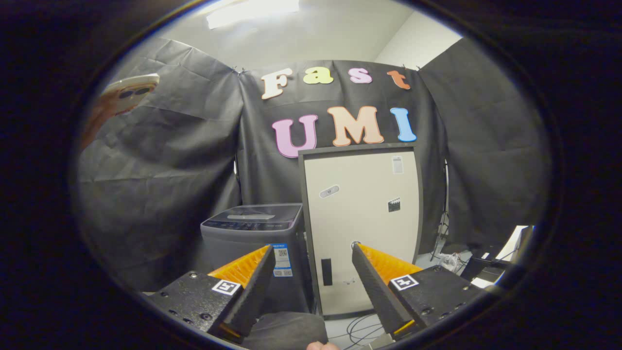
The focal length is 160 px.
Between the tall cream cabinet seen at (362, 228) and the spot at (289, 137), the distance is 781 millimeters.
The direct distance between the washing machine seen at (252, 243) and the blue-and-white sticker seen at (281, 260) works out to 99 millimeters.
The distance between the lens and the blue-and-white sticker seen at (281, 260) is 397 millimeters.
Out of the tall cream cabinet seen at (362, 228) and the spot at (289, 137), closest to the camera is the tall cream cabinet seen at (362, 228).
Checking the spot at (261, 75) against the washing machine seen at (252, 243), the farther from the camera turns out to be the spot at (261, 75).
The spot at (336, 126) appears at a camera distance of 912 millimeters.
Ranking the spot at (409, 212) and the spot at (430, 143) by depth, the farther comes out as the spot at (430, 143).
